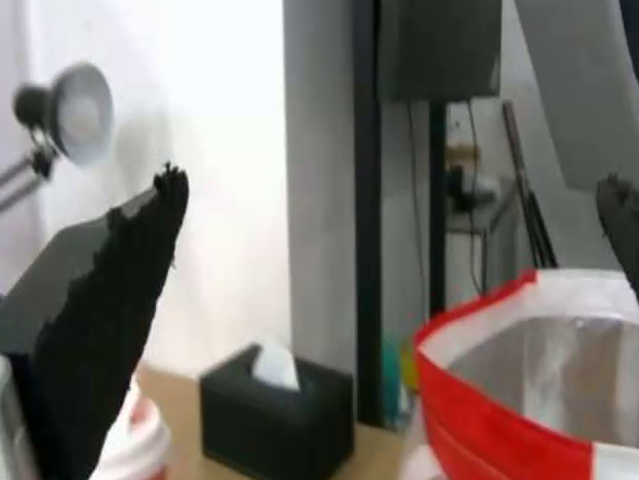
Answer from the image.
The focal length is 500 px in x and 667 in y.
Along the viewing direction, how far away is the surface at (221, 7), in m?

About 0.875 m from the camera.

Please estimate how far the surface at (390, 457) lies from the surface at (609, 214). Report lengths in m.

That's roughly 0.708 m.

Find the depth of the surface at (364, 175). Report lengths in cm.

Somewhere near 92.1 cm.

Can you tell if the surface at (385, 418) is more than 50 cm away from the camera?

Yes

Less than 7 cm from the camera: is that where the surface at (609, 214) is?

No

